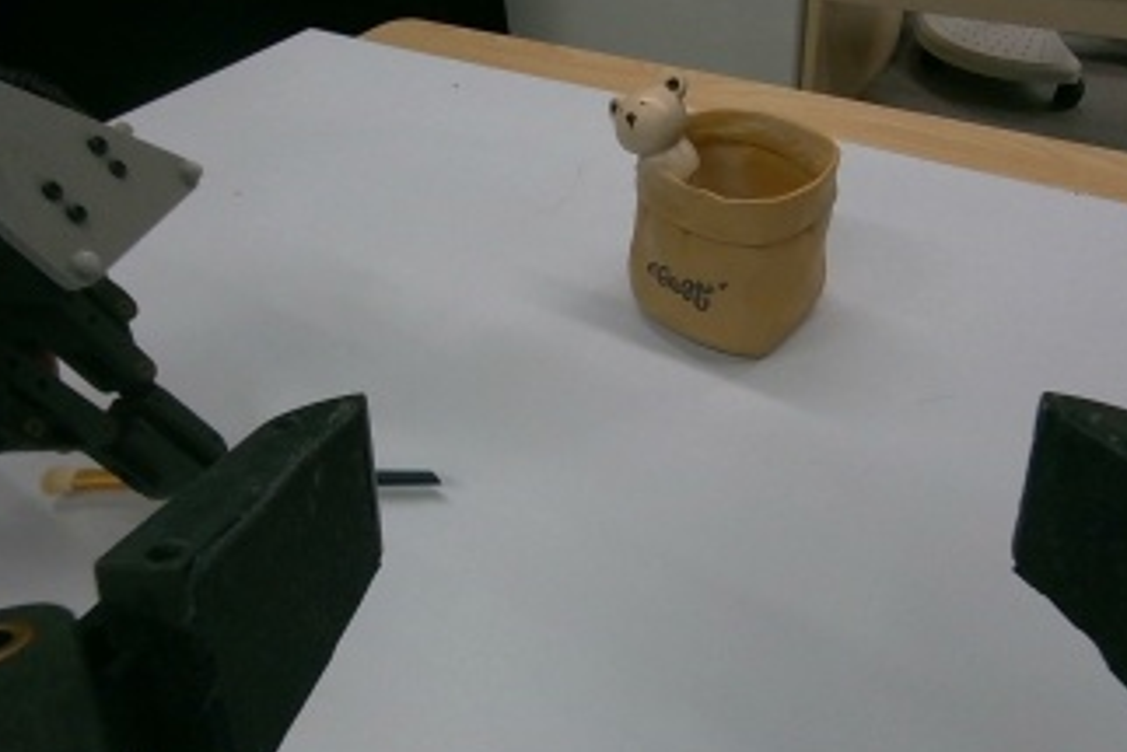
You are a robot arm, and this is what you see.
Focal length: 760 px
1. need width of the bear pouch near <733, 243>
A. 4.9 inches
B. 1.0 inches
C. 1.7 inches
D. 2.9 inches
D. 2.9 inches
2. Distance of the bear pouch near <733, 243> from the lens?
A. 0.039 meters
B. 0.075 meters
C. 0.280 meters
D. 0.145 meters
C. 0.280 meters
